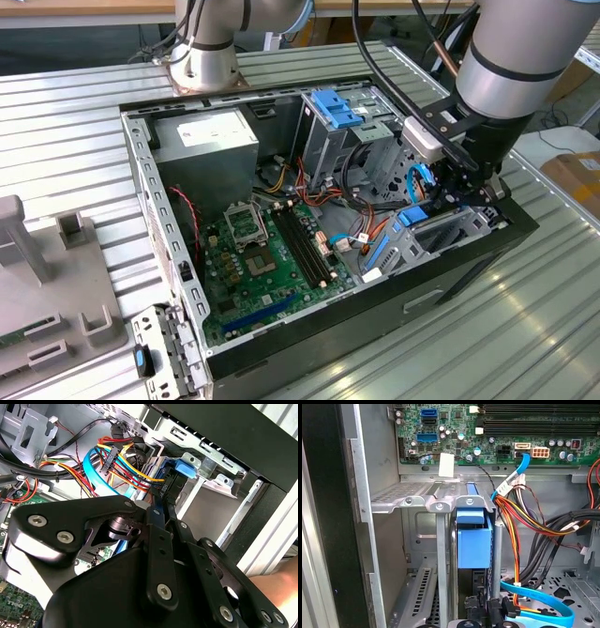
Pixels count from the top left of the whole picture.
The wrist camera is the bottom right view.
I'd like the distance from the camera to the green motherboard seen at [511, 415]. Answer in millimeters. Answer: Around 253 mm.
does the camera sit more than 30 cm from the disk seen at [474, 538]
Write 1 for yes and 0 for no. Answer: 0
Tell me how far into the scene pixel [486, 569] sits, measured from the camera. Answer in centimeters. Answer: 15.5 cm or so.
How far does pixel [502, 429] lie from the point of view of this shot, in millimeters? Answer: The camera is 256 mm from pixel [502, 429].
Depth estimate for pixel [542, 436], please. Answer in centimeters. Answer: 25.8 cm.
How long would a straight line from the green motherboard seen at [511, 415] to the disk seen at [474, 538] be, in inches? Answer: Roughly 6.8 in.
